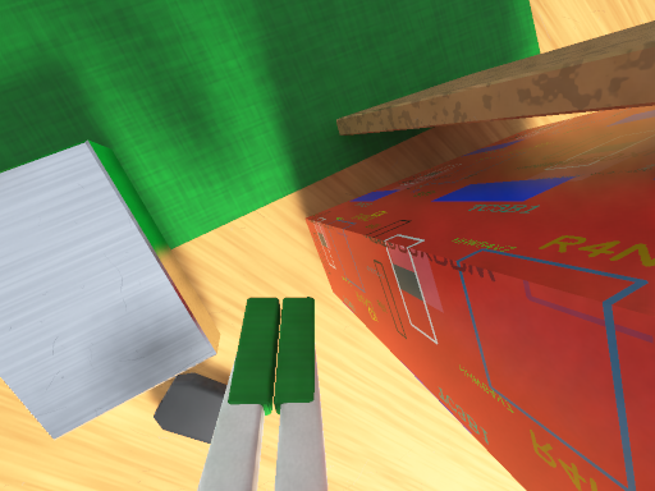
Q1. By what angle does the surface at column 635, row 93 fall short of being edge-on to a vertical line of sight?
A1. 0 degrees

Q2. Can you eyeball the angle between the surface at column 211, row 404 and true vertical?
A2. 90 degrees

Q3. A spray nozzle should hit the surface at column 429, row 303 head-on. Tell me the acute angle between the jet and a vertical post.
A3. 90 degrees

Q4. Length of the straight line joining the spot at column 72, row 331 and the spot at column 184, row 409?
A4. 5.5 centimeters

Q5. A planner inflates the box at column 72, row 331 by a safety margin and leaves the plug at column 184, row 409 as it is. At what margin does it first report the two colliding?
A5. 0.7 centimeters

